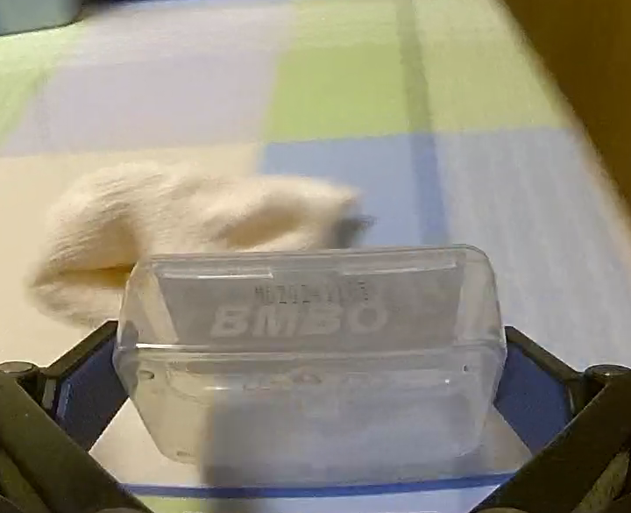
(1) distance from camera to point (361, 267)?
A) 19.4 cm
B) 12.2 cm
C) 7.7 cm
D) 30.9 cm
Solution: B
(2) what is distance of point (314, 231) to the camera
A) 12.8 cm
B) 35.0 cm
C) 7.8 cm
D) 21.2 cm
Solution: D
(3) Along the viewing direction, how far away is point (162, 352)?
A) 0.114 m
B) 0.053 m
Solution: A
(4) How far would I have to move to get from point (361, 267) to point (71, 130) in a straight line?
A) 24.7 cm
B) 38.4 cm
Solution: A
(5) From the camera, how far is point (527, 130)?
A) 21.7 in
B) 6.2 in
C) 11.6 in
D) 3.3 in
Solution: C
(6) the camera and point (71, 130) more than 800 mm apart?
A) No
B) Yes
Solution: A
